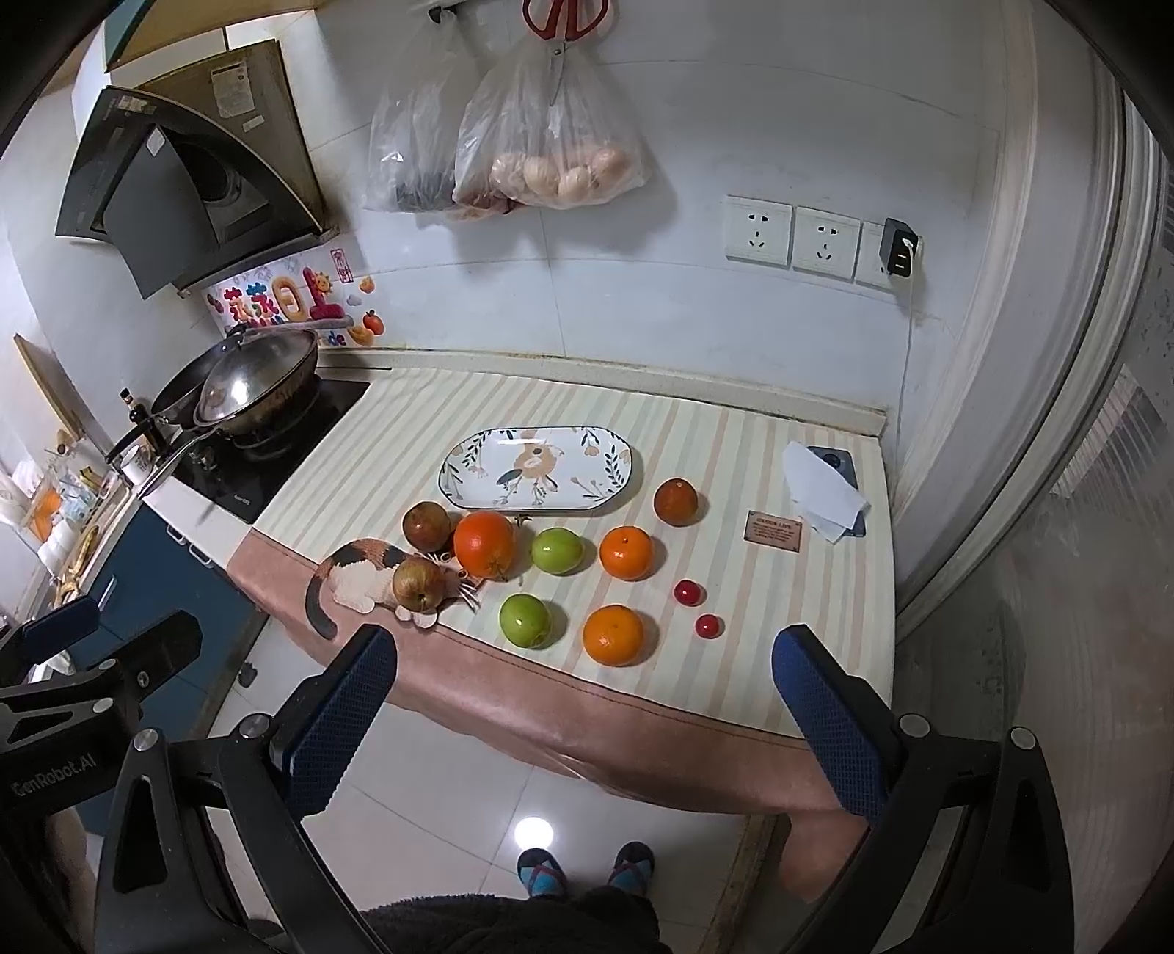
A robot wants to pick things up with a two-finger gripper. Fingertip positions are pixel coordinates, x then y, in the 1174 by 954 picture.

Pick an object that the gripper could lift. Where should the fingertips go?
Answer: [[648, 509], [701, 508]]

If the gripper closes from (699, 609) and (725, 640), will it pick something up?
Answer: Yes

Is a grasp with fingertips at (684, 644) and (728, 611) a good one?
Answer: Yes

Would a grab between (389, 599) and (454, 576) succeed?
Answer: Yes

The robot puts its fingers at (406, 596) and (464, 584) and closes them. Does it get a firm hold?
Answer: No

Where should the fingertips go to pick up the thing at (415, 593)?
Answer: [[394, 609], [448, 566]]

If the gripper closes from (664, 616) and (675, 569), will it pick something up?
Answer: No

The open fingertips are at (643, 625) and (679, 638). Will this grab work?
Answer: No

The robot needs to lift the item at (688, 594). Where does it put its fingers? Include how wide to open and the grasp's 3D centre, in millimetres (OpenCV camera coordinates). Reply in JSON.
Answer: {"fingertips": [[660, 591], [714, 599]], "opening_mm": 62, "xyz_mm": [116, 107, 495]}

